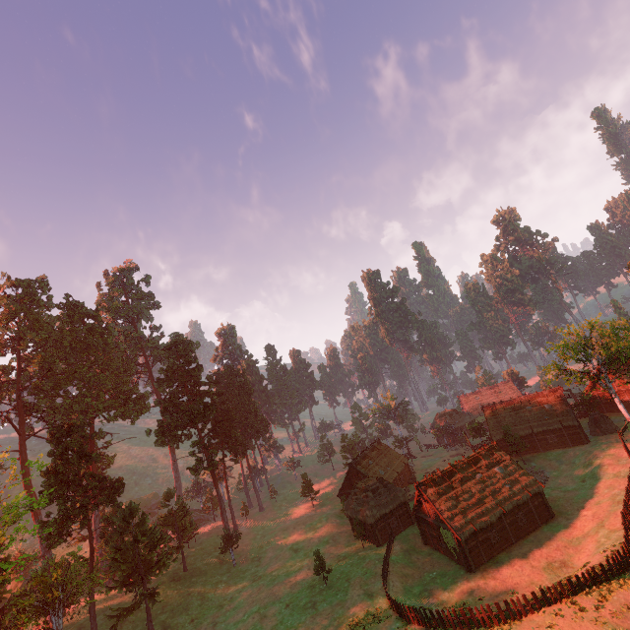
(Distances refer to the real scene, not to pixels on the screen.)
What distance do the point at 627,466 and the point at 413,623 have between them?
30552mm

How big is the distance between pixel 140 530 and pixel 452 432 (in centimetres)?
5811

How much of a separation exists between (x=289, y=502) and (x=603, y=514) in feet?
173

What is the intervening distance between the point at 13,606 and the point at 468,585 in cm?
4796

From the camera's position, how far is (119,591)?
33.4 metres

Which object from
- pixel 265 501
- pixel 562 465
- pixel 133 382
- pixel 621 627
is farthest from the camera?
pixel 133 382

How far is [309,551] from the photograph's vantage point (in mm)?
43281

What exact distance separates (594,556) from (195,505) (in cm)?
7416

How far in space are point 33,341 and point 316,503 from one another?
57683 millimetres

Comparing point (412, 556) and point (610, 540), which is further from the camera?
point (412, 556)

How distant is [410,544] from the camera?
3806cm

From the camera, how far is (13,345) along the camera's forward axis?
5909 centimetres

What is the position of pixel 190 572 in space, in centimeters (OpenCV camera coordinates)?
(-1786, 3693, 4519)

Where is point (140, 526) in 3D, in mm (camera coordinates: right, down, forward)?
(-20783, 25116, 37469)

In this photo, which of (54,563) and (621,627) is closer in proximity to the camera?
(621,627)

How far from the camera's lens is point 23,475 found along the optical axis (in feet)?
157

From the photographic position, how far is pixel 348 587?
3341cm

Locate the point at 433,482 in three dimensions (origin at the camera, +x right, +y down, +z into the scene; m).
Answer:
(13.73, 19.43, 36.47)

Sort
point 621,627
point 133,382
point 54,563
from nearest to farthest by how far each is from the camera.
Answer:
1. point 621,627
2. point 54,563
3. point 133,382

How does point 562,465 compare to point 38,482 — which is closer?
point 562,465

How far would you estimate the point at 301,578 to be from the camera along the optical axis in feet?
125

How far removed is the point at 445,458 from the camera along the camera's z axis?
62094mm

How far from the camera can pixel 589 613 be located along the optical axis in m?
19.5
